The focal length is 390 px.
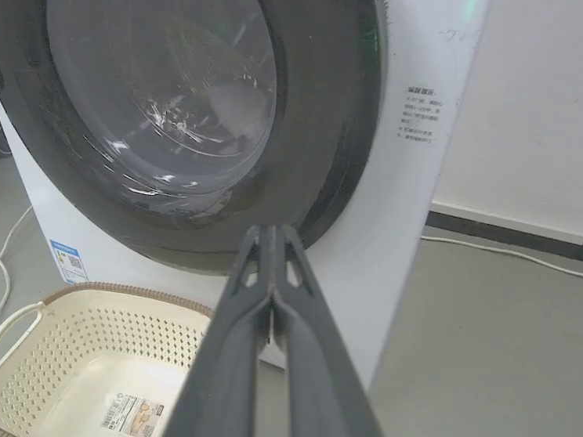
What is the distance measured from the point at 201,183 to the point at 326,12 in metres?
0.27

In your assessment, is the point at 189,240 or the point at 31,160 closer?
the point at 189,240

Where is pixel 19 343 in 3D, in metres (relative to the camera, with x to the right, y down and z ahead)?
(-0.382, 0.177, 0.505)

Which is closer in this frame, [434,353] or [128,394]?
[128,394]

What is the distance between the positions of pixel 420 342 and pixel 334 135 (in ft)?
1.75

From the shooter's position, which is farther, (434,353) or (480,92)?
(480,92)

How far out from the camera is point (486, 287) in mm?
845

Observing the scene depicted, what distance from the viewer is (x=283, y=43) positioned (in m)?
0.32

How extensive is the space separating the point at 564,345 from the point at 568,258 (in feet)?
0.87

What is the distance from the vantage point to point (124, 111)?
1.654 ft

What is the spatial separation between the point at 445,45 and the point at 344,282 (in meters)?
0.27

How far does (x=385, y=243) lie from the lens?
0.42 m

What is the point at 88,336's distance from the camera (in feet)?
2.01

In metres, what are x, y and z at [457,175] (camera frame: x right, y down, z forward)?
(0.377, -0.100, 0.905)

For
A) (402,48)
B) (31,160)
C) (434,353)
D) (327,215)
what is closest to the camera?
(402,48)

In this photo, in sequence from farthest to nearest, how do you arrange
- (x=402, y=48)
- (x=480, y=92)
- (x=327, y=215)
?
(x=480, y=92) → (x=327, y=215) → (x=402, y=48)

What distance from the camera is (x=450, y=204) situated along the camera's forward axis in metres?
0.95

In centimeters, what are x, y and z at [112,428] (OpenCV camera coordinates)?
(-26.6, 31.3, 54.6)

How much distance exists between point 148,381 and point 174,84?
1.531ft

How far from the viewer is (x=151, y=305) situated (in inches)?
22.70

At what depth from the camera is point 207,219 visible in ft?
1.49

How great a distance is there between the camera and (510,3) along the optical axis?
69.7cm

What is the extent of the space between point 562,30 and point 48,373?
1040mm
